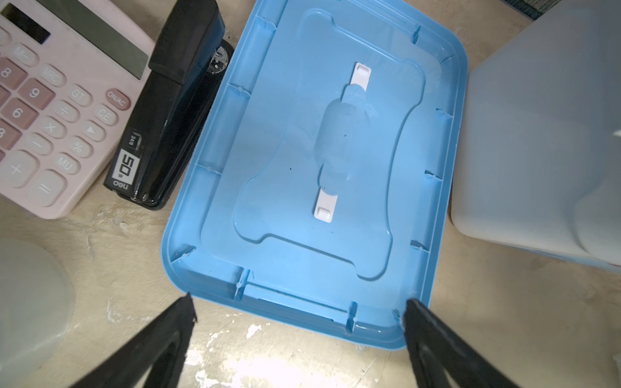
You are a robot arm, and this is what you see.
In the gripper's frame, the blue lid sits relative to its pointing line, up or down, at 0.5 centimetres up.
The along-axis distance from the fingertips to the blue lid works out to 12.7 centimetres.
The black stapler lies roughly 14.5 centimetres from the fingertips.
